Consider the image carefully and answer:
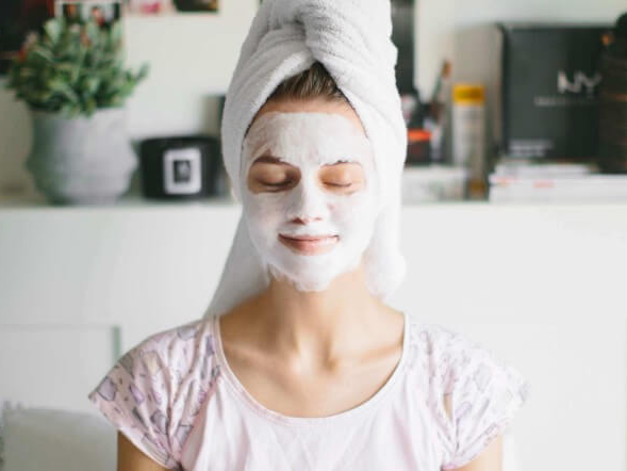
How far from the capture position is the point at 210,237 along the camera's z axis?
169cm

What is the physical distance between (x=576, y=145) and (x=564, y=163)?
0.05 m

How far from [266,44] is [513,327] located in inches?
34.0

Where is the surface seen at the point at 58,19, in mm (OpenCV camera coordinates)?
(-465, -392, 1675)

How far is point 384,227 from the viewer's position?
47.1 inches

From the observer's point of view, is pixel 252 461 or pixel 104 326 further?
pixel 104 326

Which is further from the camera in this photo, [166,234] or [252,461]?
[166,234]

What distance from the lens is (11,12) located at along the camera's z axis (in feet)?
5.84

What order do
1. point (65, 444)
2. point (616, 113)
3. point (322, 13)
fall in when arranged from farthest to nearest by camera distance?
point (616, 113) → point (65, 444) → point (322, 13)

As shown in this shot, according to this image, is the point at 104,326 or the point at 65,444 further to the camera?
the point at 104,326

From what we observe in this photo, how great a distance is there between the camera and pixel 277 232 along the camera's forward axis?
1082 mm

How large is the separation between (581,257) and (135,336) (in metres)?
0.84

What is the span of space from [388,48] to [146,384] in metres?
0.52

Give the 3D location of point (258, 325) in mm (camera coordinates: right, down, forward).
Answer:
(-72, 117, 1197)

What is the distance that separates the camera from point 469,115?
179cm

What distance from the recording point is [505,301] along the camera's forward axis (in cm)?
172

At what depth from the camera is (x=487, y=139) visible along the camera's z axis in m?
1.88

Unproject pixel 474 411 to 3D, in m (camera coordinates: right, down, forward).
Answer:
(0.21, 0.23, 1.20)

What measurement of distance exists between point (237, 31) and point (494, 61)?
20.0 inches

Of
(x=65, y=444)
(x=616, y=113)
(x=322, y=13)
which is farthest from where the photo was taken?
(x=616, y=113)

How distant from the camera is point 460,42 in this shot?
1.83 metres

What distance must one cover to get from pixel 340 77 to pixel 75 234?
2.64 feet

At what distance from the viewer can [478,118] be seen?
1.79 metres
